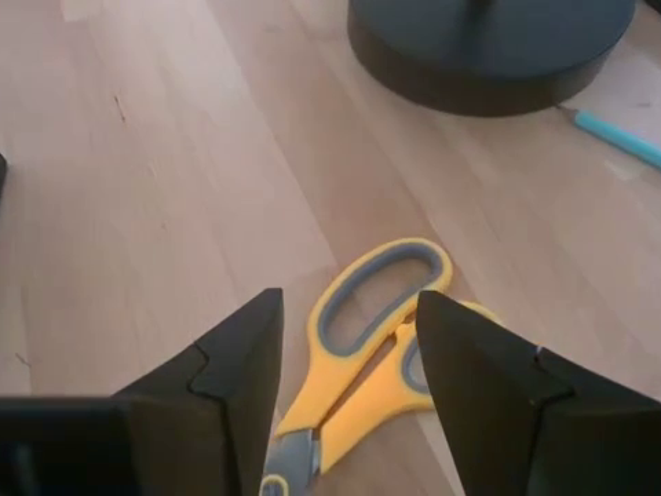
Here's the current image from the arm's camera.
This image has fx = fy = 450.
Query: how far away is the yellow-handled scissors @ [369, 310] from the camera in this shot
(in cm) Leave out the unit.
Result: 18.8
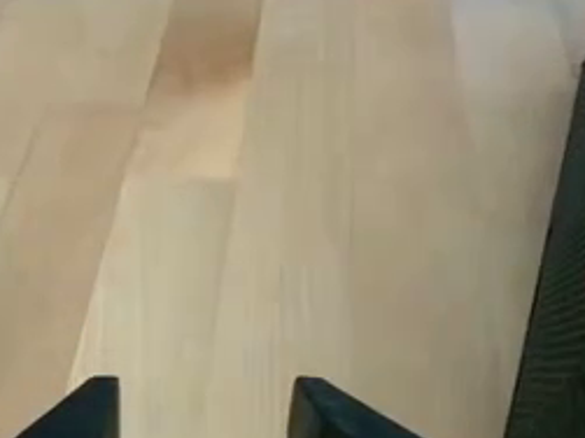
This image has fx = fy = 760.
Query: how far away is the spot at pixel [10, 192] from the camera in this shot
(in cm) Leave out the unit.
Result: 31.0
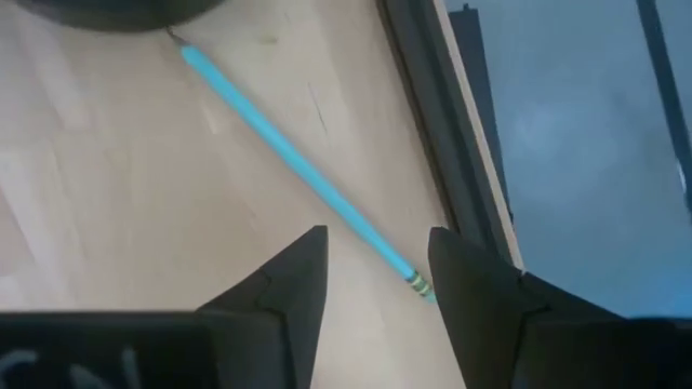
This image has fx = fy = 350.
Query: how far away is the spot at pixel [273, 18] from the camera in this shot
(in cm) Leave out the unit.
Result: 16.2
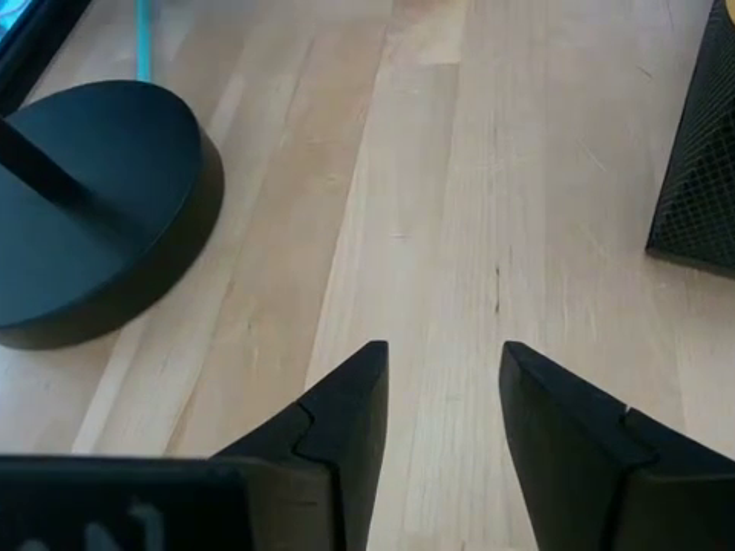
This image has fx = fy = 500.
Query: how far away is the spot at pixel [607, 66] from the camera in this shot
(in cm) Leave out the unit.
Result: 25.9
